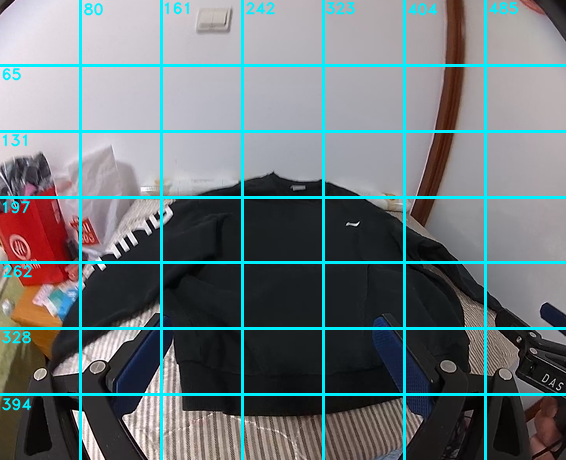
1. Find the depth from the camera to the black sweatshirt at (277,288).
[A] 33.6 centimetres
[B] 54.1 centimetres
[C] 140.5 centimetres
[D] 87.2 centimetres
A
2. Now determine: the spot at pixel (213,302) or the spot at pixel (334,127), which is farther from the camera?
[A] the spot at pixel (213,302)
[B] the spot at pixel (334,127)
B
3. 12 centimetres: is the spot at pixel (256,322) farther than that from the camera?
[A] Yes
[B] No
A
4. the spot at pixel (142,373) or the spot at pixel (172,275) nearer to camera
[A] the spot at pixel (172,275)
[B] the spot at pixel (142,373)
B
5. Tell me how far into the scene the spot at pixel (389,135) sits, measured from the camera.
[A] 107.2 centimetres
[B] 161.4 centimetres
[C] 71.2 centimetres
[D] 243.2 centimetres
C
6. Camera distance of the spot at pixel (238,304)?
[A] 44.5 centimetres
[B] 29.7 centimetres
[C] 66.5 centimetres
B
